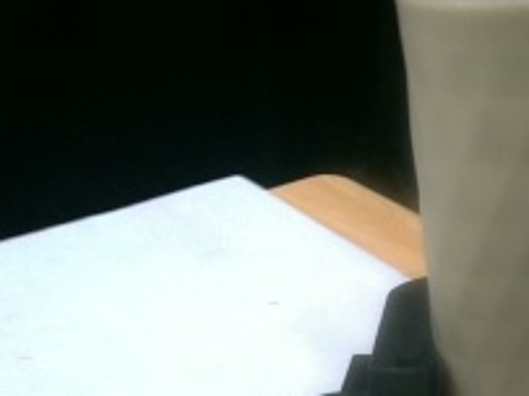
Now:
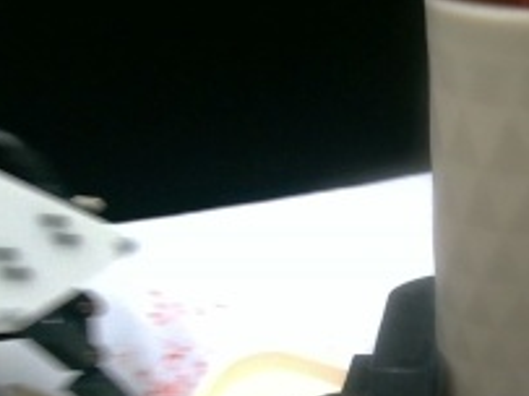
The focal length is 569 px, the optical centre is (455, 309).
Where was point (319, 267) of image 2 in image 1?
[28, 332]
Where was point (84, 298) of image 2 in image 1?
out of view
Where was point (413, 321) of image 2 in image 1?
on the gripper
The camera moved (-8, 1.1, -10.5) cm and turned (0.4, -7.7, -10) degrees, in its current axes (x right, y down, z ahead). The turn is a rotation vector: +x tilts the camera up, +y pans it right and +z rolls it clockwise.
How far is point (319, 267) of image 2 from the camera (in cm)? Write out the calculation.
Match in image 1: (28, 332)
Lens distortion: small
With the camera's turn undone = (28, 332) rotated by (-0.4, 7.7, 10) degrees = (139, 272)
Parallax in x = 139 - 319 = -180 px
Pixels from centre = 139 - 455 = -316 px
Depth = (focal length * move right - pixels from centre * move ahead) / parallax = (569 * (-8) - (-316) * (-10.5)) / (-180) = (-4552 - 3318) / (-180) = -7870 / (-180) = 43.7 cm
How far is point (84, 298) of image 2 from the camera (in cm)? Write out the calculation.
Match in image 1: out of view, so can't triangulate
Depth by eye ~ 25.6 cm
